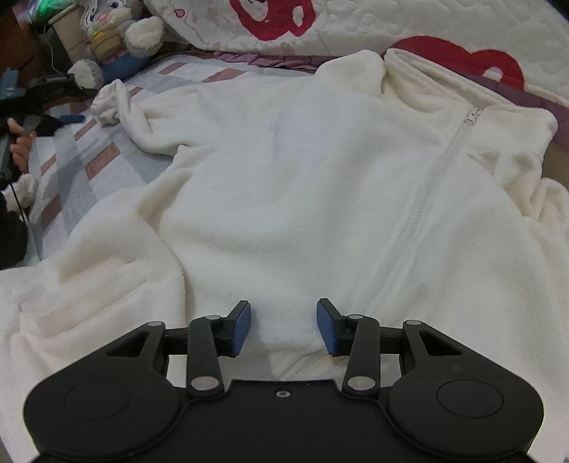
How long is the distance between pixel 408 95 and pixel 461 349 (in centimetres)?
26.3

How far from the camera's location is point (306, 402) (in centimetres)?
5.3

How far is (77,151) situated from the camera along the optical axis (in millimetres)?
403

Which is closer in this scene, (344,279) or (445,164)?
(344,279)

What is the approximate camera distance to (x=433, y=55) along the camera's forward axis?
205 millimetres

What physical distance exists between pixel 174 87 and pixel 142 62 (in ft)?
1.032

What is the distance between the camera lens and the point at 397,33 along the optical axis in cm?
21.6

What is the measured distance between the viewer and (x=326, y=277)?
16.0 cm

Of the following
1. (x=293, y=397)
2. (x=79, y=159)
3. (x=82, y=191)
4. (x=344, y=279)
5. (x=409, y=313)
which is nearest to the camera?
(x=293, y=397)

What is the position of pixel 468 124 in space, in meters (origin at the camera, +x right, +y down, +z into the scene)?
(0.186, -0.123, 0.196)

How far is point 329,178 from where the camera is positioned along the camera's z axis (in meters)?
0.182

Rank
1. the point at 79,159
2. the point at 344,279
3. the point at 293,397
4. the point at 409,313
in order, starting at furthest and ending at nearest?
the point at 79,159 > the point at 344,279 > the point at 409,313 > the point at 293,397

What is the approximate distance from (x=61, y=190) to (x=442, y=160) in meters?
0.550

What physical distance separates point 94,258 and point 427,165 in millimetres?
269

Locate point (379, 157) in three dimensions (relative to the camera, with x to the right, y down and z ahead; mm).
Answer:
(80, -74, 198)

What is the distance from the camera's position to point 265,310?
142mm

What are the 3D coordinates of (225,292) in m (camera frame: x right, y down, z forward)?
(-0.032, 0.025, 0.149)

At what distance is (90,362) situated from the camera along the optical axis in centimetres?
5.6

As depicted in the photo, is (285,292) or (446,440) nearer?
(446,440)

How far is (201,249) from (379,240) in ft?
0.380

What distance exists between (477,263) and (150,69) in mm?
820

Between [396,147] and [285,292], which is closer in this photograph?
[285,292]

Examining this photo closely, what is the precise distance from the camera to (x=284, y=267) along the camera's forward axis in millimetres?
164
